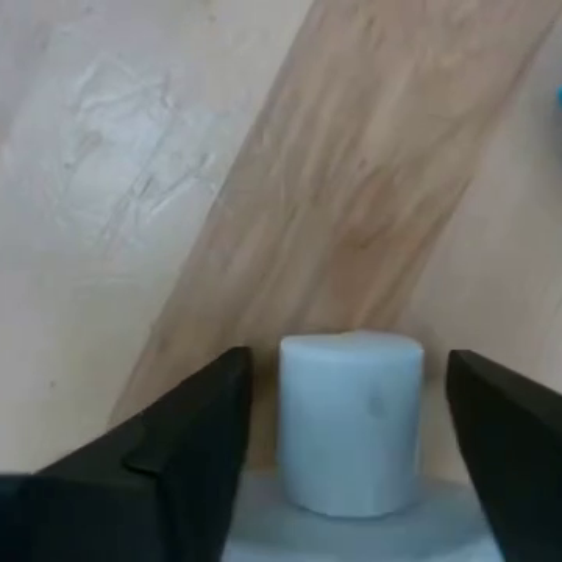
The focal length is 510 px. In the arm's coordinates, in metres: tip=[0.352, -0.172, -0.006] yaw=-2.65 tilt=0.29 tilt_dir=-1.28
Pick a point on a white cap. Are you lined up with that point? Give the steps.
White cap: pixel (350, 422)
Going straight down, the gripper lands at: (356, 374)
Offset right in the picture ~ -0.004 m
Offset up in the picture ~ -0.003 m
Picture right, in the arm's axes = (cos(yaw), sin(yaw)) = (cos(-2.65), sin(-2.65)) = (-0.882, -0.472)
Picture up, in the arm's axes = (-sin(yaw), cos(yaw)) = (0.472, -0.882)
Move = offset right * picture right + offset up * picture up = -0.004 * (-0.882, -0.472) + (-0.003) * (0.472, -0.882) = (0.002, 0.005) m
Target = tip + move = (0.352, -0.172) + (0.002, 0.005) = (0.354, -0.167) m
Length of the move = sqrt(0.002**2 + 0.005**2) = 0.005 m
Lined up (within 0.02 m)? 0.005 < 0.02, so yes
